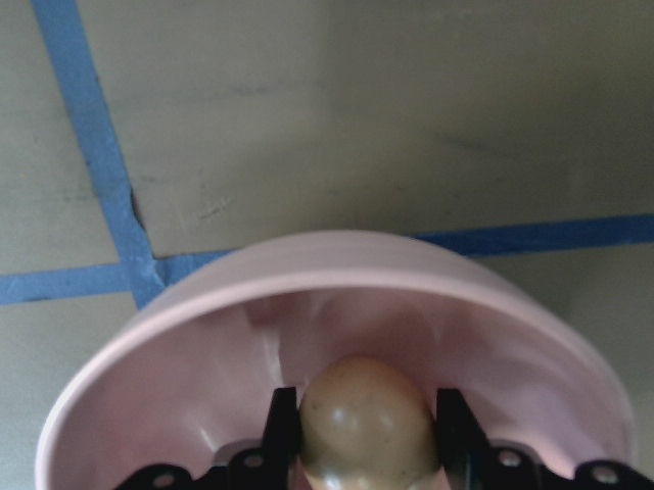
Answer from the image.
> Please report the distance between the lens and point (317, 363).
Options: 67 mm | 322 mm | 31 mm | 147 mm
147 mm
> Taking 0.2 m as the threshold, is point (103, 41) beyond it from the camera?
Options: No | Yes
No
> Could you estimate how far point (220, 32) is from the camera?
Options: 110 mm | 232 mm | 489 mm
110 mm
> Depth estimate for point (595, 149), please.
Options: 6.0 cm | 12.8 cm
12.8 cm
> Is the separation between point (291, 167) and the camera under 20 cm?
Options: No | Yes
Yes
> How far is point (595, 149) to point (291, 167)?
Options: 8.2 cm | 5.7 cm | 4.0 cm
8.2 cm
